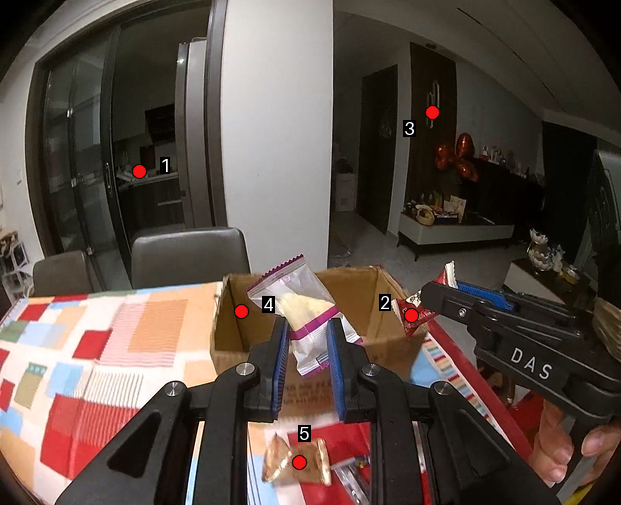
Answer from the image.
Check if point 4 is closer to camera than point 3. yep
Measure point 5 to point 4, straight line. 23.5cm
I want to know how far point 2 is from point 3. 258.2cm
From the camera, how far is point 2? 15.7cm
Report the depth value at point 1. 282.9cm
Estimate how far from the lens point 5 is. 20.1cm
